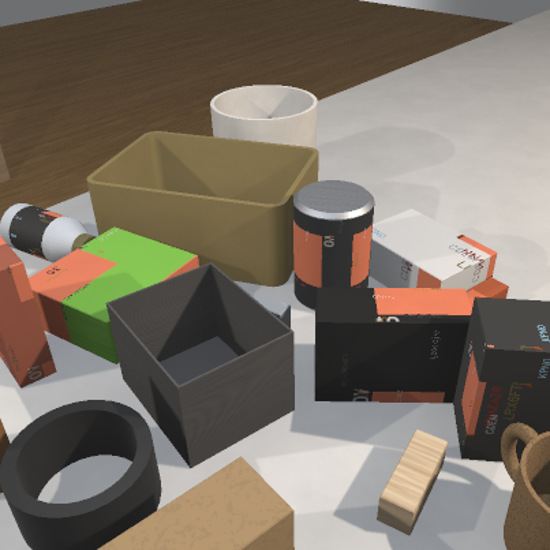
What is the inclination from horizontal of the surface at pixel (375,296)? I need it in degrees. 0 deg
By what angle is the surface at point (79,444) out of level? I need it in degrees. 90 deg
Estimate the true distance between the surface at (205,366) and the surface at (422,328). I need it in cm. 19 centimeters
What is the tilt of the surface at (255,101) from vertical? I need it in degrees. 1 deg
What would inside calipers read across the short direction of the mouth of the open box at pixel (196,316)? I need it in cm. 9 centimeters
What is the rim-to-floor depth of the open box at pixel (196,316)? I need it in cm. 8 centimeters
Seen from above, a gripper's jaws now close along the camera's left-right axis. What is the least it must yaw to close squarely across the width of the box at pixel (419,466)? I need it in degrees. 32 deg
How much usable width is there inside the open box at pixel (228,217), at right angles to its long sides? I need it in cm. 14 centimeters
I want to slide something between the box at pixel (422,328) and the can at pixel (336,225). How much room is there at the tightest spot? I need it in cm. 7 centimeters
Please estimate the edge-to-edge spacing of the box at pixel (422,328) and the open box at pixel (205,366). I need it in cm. 2 centimeters
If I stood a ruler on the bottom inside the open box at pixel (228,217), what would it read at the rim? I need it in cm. 9 centimeters
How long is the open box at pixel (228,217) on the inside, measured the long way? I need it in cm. 21 centimeters
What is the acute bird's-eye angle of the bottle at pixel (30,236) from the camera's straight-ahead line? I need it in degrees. 59 deg
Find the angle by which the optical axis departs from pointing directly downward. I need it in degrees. 56 deg
